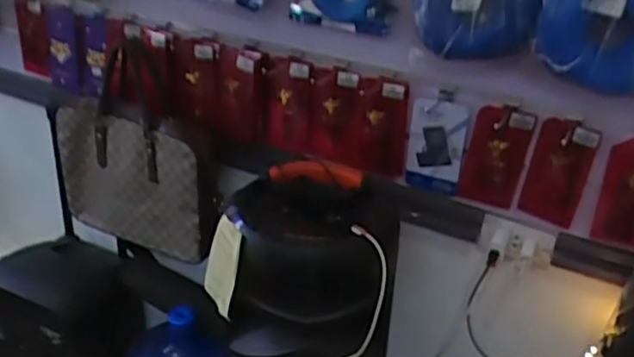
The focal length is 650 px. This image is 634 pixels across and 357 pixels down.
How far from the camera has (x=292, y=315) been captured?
932 mm

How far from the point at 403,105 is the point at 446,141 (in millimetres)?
113

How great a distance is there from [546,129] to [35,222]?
1.222 meters

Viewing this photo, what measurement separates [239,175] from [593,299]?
25.50 inches

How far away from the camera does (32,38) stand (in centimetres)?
115.8

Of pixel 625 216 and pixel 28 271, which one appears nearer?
pixel 625 216

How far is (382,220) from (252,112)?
284 millimetres

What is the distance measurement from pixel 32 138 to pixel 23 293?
12.86 inches

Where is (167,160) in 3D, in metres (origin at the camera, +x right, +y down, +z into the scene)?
(-0.250, -0.030, 1.090)

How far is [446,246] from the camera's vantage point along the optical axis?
111.8cm

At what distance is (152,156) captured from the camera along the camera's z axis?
1096 mm

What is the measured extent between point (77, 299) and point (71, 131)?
0.392 meters

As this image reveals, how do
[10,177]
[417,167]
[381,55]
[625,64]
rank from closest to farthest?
1. [625,64]
2. [381,55]
3. [417,167]
4. [10,177]

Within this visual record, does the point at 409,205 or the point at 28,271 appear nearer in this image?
the point at 409,205

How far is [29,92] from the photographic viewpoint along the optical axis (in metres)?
1.265

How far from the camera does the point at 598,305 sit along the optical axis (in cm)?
110.6

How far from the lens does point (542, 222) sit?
105.5cm

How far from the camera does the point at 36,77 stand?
122.0 centimetres

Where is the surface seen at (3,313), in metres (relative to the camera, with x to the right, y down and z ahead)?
(-0.648, 0.278, 1.347)

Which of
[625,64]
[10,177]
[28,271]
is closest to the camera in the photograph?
[625,64]

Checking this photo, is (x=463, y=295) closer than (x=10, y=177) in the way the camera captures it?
Yes

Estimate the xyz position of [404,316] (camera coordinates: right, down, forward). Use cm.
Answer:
(15.2, 24.0, 113.1)

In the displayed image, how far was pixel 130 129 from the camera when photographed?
1087 millimetres
